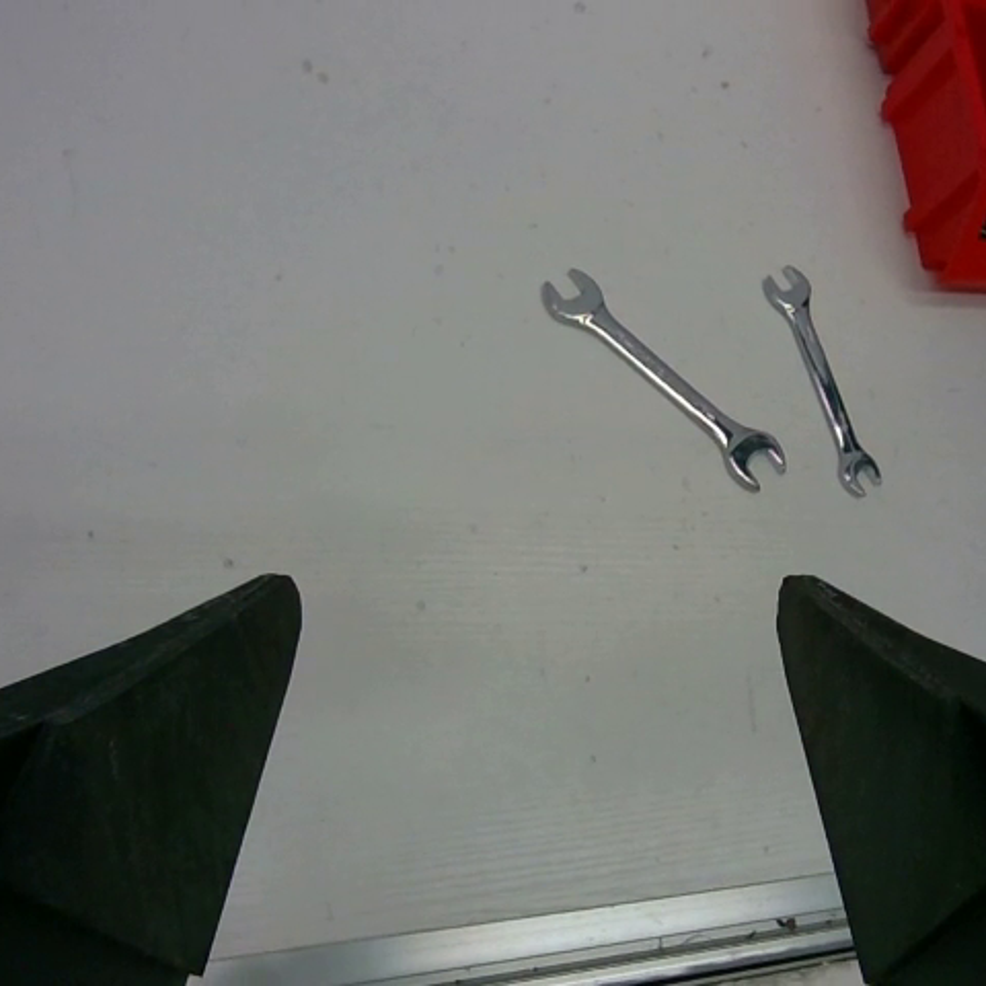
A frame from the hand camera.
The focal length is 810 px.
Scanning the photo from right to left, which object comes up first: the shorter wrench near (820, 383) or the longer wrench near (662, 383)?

the shorter wrench

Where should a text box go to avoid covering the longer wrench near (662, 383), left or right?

left

